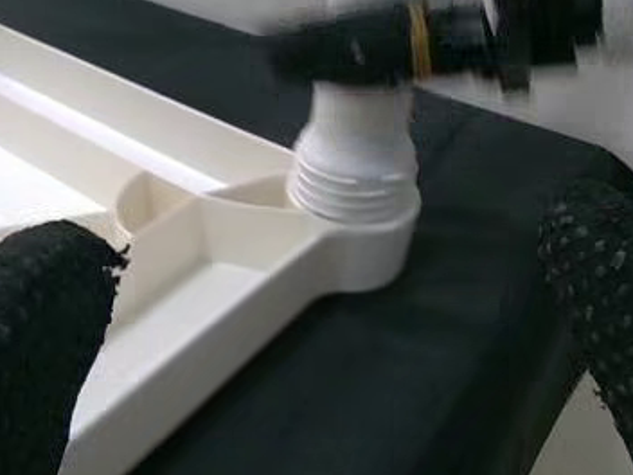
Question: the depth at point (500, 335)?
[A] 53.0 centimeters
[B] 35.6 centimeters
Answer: B

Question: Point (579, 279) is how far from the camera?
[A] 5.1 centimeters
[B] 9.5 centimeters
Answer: B

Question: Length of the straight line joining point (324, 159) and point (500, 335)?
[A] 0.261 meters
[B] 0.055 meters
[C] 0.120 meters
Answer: C

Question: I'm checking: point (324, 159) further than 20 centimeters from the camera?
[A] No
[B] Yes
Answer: B

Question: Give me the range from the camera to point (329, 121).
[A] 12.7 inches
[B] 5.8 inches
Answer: A

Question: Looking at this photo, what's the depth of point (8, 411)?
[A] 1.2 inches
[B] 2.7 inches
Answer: B

